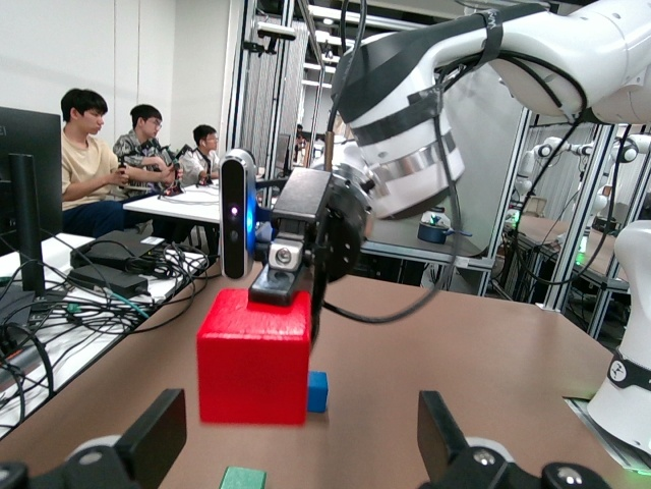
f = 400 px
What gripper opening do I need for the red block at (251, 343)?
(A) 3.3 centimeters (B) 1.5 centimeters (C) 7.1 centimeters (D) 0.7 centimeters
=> (C) 7.1 centimeters
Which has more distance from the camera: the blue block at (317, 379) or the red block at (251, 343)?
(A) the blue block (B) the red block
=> (A) the blue block
